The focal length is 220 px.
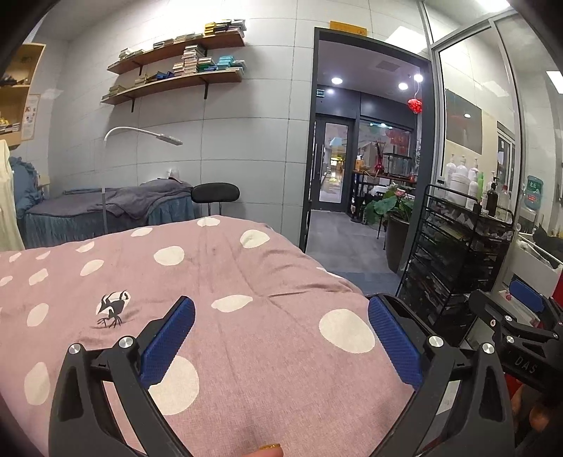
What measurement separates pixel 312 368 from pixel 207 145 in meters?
1.503

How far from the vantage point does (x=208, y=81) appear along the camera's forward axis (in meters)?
1.131

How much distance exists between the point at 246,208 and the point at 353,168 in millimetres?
3495

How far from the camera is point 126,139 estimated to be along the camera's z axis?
1306 mm

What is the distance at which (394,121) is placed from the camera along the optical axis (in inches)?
151.76

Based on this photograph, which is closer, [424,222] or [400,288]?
[424,222]

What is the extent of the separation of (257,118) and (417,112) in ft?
8.275

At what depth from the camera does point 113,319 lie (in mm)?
209

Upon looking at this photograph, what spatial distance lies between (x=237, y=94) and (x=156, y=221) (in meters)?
0.997

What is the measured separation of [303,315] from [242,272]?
189mm

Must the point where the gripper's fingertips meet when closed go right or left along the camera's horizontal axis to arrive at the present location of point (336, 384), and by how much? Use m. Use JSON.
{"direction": "right", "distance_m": 0.049}

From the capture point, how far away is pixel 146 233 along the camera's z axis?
0.500 metres

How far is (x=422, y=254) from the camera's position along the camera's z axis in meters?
1.067

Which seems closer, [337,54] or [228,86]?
[228,86]

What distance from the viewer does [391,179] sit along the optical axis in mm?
3969

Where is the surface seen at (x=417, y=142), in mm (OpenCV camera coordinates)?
(3030, -2123, 3848)

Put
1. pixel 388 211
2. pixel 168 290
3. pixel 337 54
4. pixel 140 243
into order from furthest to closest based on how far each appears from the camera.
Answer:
pixel 337 54
pixel 388 211
pixel 140 243
pixel 168 290

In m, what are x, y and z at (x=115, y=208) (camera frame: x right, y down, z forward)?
(-0.748, -0.126, 0.752)

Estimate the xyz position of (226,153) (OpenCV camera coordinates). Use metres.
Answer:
(-0.380, -0.568, 1.367)

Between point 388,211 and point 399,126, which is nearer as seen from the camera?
point 388,211

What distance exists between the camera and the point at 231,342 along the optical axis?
20.9 centimetres

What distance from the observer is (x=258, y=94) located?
1222 mm

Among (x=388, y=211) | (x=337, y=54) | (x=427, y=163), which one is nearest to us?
(x=427, y=163)

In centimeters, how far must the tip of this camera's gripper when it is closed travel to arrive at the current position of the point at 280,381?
10.0

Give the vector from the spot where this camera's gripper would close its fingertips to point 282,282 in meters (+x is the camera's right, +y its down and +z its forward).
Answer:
(-0.001, 0.038, 0.213)

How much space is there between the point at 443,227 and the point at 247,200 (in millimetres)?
1233

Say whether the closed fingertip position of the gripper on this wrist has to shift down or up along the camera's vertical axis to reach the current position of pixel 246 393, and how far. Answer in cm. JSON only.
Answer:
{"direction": "down", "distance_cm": 10.0}
